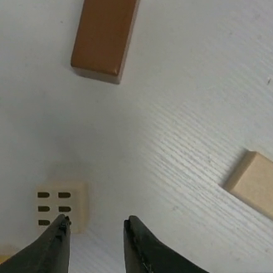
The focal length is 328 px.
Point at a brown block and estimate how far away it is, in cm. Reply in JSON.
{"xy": [106, 24], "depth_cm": 18.5}
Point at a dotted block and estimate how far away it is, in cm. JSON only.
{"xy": [61, 205], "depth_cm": 19.6}
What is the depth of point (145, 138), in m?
0.217
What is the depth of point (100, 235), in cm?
22.5
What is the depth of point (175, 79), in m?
0.212
